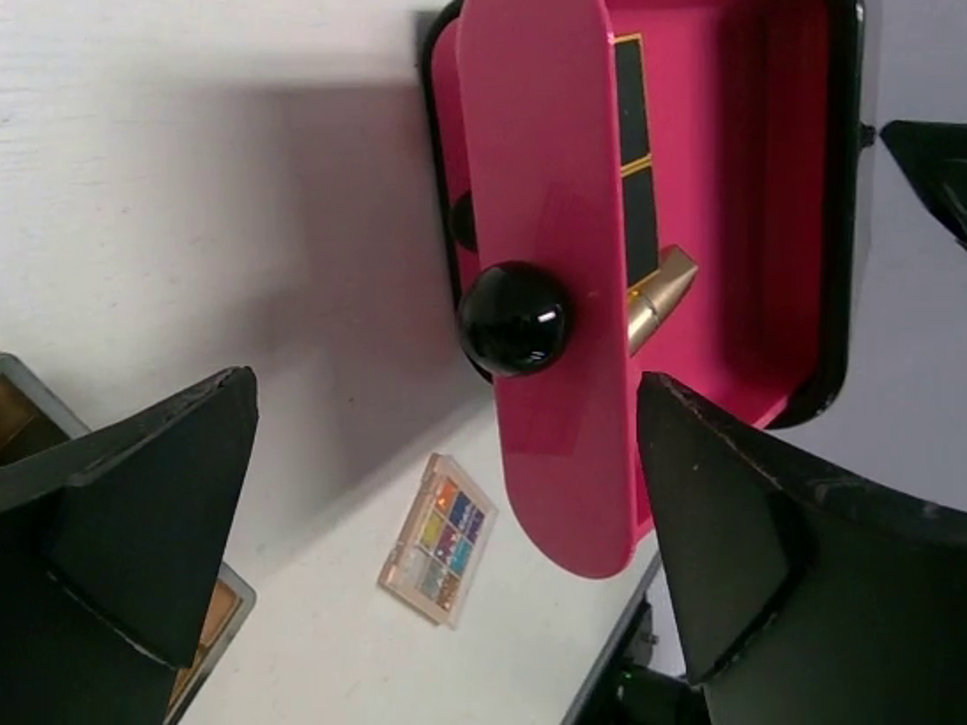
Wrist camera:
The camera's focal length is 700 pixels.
### Measure how far the square pastel palette @ [435, 556] is from the gripper's fingertips.
1) 12.1 cm
2) 23.9 cm
3) 92.8 cm
4) 47.1 cm
2)

